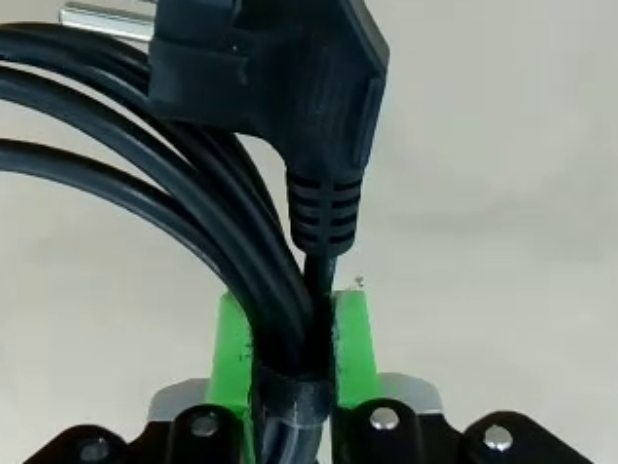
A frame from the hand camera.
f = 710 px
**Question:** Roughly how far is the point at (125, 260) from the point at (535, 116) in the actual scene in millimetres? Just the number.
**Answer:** 189

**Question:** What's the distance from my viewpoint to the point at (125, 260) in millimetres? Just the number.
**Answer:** 316

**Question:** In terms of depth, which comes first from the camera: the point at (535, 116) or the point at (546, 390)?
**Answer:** point at (535, 116)

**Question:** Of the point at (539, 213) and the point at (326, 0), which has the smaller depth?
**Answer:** point at (326, 0)

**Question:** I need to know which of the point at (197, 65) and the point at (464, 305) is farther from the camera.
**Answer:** point at (464, 305)

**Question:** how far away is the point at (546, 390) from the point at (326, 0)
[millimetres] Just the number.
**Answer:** 272

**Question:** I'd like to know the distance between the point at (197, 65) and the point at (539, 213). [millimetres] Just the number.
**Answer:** 209

